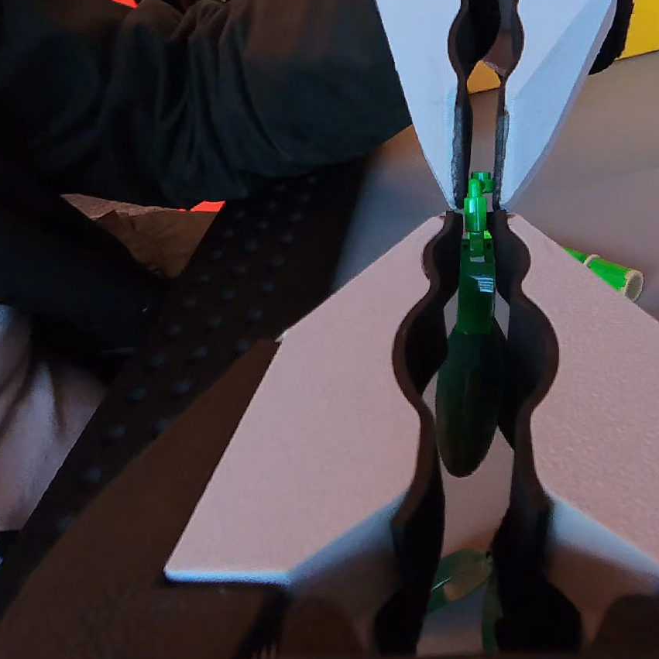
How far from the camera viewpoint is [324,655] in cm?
6.1

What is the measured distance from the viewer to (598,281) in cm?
9.9

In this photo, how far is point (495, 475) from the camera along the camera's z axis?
0.237 m

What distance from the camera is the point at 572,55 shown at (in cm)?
13.4

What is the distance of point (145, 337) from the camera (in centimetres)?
36.4

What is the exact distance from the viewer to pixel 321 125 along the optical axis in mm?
381

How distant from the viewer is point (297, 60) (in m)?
0.358

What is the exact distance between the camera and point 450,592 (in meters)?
0.205

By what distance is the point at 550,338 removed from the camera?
9.0 cm
